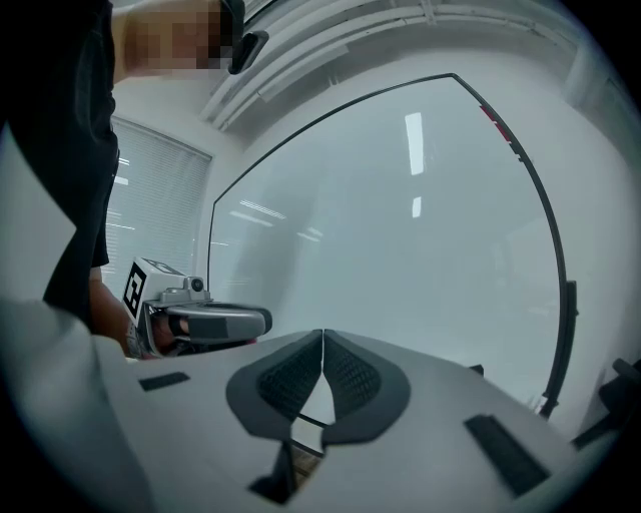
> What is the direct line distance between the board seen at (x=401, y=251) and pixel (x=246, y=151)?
179.7cm
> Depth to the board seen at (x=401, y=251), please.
25.5cm
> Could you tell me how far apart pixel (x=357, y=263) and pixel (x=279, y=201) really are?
30.4cm
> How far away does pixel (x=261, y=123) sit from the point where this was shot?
126.0cm
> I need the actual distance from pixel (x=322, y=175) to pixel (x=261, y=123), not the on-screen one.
166.0cm
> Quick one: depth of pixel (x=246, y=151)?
131.4cm
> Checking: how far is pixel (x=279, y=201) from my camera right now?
43.8cm
